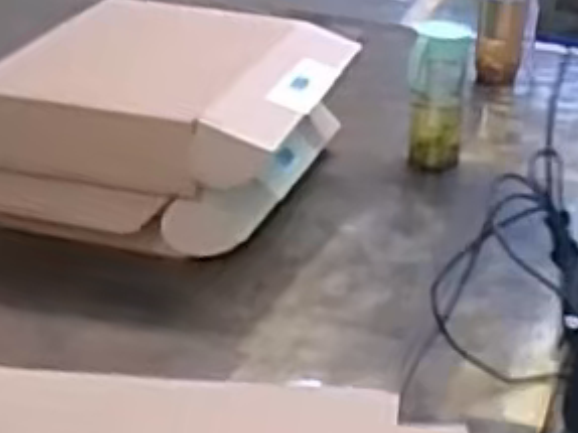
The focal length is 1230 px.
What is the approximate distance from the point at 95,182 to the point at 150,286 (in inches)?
4.92

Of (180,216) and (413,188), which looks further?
(413,188)

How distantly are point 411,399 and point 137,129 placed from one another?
15.02 inches

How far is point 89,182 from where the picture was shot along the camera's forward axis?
4.086ft

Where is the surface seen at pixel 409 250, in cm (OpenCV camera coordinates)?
(12.9, 3.7, 130.8)

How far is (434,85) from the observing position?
148.9 cm

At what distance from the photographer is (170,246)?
49.65 inches

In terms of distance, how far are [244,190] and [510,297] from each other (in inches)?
11.31

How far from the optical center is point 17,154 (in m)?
1.266

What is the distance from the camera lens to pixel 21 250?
1.293m

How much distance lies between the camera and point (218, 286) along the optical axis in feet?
4.177

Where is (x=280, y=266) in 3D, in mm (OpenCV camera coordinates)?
(-8, 53, 1291)

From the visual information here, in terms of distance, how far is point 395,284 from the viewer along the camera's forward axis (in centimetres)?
125.2

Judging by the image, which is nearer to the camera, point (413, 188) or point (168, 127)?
point (168, 127)

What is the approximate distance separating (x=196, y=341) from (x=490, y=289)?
0.299 m

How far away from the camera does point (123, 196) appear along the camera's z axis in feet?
4.060

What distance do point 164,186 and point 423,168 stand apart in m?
0.411

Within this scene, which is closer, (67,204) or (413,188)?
(67,204)

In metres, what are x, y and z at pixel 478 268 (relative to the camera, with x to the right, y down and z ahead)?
(0.196, 0.054, 1.262)

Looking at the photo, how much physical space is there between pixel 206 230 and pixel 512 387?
1.163 feet

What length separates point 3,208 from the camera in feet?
4.241
